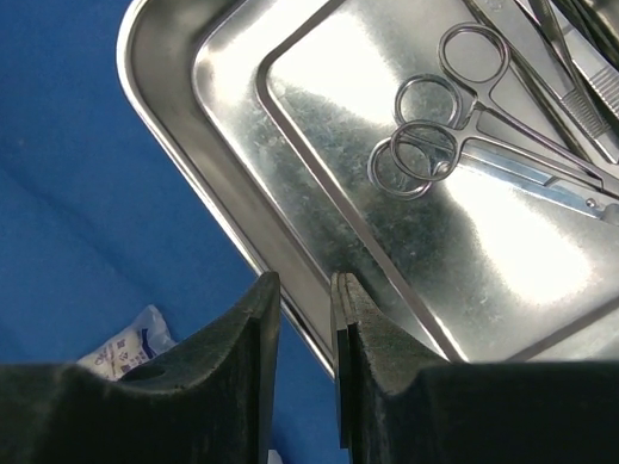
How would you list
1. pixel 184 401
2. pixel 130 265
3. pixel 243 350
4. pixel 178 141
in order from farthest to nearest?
1. pixel 130 265
2. pixel 178 141
3. pixel 243 350
4. pixel 184 401

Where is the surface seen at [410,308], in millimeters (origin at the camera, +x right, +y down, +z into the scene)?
(45, 34, 208)

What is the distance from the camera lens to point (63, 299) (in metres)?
0.244

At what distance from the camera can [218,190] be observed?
0.593ft

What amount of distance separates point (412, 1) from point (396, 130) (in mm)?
52

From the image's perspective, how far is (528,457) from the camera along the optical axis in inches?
1.19

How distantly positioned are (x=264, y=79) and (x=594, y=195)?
146 millimetres

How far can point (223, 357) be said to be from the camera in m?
0.082

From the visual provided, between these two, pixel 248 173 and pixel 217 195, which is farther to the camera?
pixel 248 173

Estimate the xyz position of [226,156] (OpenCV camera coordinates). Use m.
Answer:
(-0.037, -0.033, 0.209)

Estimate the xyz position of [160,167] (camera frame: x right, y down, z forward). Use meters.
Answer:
(-0.070, -0.030, 0.223)

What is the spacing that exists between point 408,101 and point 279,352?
127 millimetres

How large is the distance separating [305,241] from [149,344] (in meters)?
0.093

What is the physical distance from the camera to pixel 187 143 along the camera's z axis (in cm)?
18.4

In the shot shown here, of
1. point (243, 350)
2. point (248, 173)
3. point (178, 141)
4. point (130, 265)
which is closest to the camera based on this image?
point (243, 350)

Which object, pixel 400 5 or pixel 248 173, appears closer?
pixel 400 5

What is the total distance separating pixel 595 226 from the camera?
7.29 inches

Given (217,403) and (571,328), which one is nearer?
(217,403)

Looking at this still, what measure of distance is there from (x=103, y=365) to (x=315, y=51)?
0.172 meters

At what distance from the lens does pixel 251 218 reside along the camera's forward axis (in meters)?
0.189

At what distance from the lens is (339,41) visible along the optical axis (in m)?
0.196

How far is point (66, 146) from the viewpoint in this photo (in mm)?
231

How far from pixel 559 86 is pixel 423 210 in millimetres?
72
